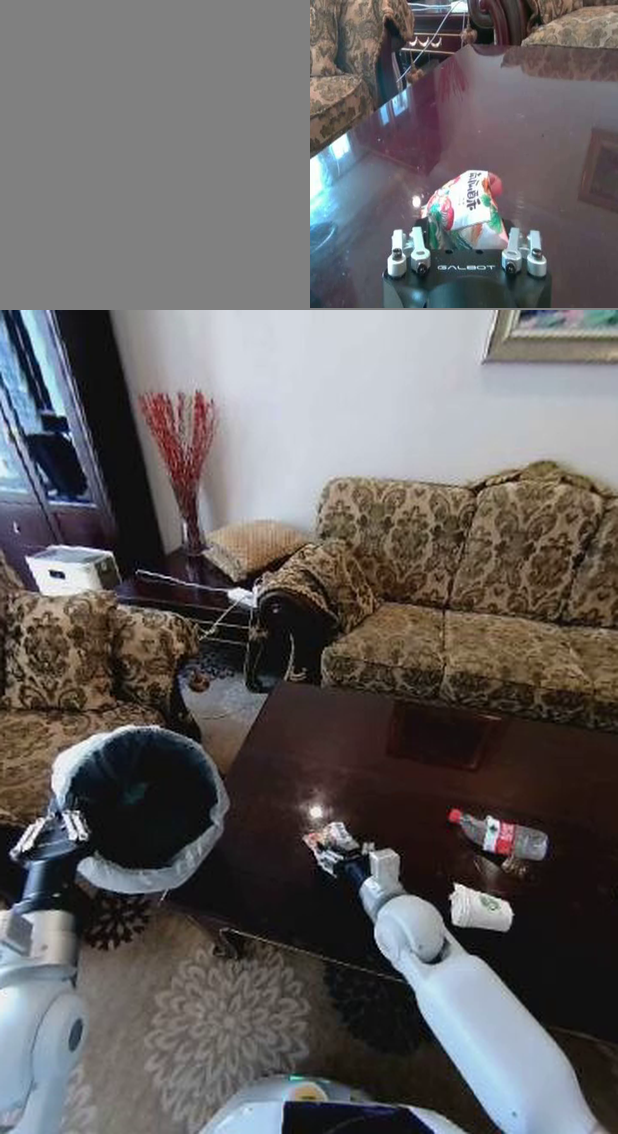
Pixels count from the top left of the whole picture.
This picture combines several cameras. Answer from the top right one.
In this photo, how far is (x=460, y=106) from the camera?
1.506 ft

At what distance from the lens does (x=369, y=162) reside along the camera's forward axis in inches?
13.51

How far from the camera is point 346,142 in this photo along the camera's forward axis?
1.275 feet

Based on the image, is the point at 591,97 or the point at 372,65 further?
the point at 372,65

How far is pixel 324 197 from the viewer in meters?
0.292

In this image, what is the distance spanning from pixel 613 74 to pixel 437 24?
112.4 centimetres

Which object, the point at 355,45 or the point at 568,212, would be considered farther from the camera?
the point at 355,45

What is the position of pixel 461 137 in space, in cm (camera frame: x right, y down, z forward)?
(-0.5, -2.3, 37.7)

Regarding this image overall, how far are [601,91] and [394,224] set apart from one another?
1.474 feet

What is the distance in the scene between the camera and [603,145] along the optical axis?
1.090 ft

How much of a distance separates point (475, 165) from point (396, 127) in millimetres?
187

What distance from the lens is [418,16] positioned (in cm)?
140.4

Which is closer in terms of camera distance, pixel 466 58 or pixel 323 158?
pixel 323 158

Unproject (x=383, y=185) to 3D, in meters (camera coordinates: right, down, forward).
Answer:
(-0.119, 0.035, 0.303)

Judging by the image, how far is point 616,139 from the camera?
33.8 centimetres

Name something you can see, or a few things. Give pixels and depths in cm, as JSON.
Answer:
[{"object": "wrapper", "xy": [465, 208], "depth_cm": 16.0}]

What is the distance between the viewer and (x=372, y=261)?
221mm

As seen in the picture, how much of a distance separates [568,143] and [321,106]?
0.770 meters
